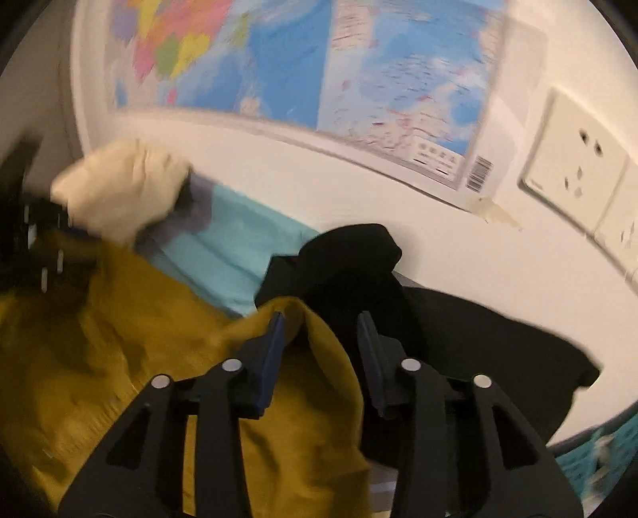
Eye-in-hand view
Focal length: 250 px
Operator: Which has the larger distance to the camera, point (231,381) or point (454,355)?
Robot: point (454,355)
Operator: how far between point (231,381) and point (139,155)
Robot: 391 millimeters
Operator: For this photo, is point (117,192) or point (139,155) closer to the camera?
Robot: point (117,192)
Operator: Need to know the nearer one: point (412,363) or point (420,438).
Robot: point (420,438)
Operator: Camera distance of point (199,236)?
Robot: 290 millimeters
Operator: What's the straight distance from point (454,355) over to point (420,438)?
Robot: 138 millimeters
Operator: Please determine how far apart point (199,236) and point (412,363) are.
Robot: 290 millimeters
